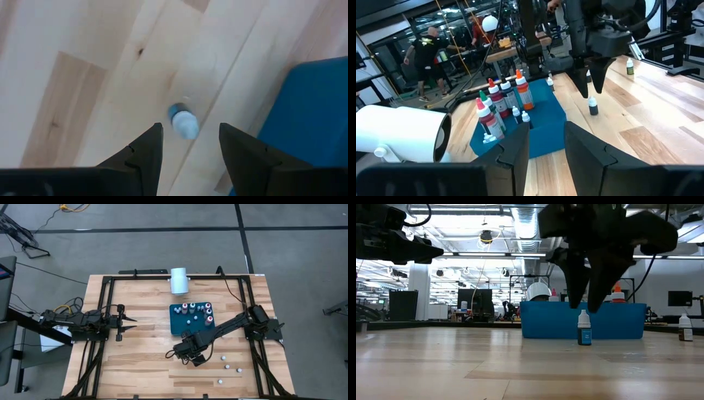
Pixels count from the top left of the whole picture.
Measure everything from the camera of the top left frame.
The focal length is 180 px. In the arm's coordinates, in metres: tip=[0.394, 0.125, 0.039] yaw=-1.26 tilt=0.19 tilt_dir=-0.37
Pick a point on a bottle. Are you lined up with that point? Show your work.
Bottle: at (184, 122)
Where the gripper would land: (185, 118)
Gap right in the image ≈ -0.001 m
Gap up in the image ≈ -0.003 m
Image right, in the arm's axes = (cos(yaw), sin(yaw)) = (cos(-1.26), sin(-1.26)) = (0.306, -0.952)
Image up, in the arm's axes = (-sin(yaw), cos(yaw)) = (0.952, 0.306)
Move = gap right * image right + gap up * image up = -0.001 * (0.306, -0.952) + (-0.003) * (0.952, 0.306) = (-0.003, 0.000) m
Goal = tip + move = (0.394, 0.125) + (-0.003, 0.000) = (0.391, 0.125) m
Distance to move = sqrt((-0.003)^2 + 0.000^2) = 0.003 m
Lined up (within 0.02 m)? 0.003 < 0.02, so yes
